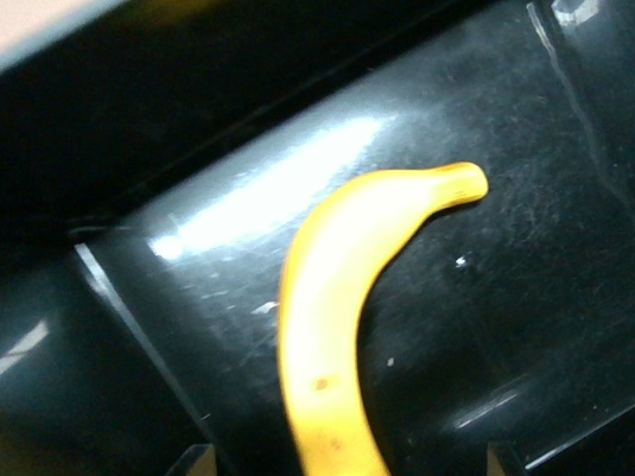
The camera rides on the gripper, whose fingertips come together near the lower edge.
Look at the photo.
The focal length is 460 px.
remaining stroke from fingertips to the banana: 27 mm
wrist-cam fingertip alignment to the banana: right: 0 mm / up: 80 mm
